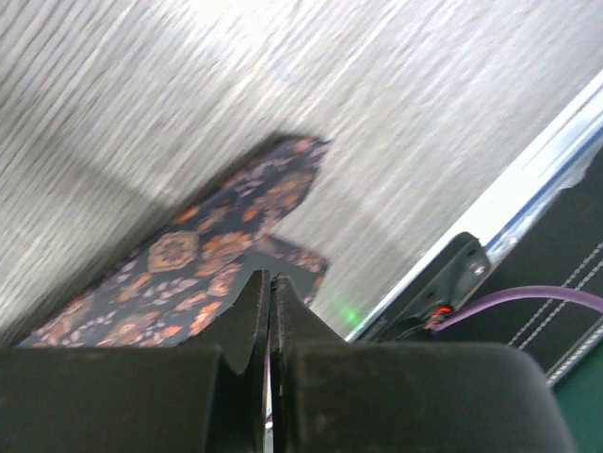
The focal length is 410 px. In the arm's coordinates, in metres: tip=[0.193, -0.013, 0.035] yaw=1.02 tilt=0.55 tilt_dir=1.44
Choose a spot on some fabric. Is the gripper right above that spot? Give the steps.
Fabric: at (157, 299)
Spot straight below the gripper: (242, 247)
Offset right in the image ≈ -0.036 m
Offset up in the image ≈ -0.015 m
Image right, in the arm's axes = (cos(yaw), sin(yaw)) = (cos(1.02), sin(1.02)) = (0.523, 0.852)
Image up, in the arm's axes = (-sin(yaw), cos(yaw)) = (-0.852, 0.523)
Move = offset right × image right + offset up × image up = -0.036 × (0.523, 0.852) + (-0.015) × (-0.852, 0.523) = (-0.006, -0.039) m
Goal = tip + move = (0.193, -0.013) + (-0.006, -0.039) = (0.187, -0.052) m
Length of the move = √((-0.006)² + (-0.039)²) = 0.039 m
Lined up (within 0.02 m)? 0.039 ≥ 0.02, so no
